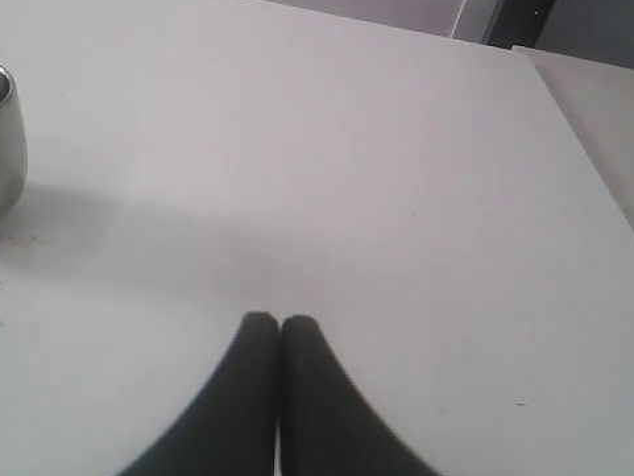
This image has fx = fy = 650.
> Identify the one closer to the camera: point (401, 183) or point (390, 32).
point (401, 183)
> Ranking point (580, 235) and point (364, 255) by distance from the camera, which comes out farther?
point (580, 235)
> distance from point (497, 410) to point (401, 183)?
around 195 mm
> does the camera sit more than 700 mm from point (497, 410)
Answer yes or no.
no
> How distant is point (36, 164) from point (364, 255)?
around 223 mm
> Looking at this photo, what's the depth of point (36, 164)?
around 419 mm
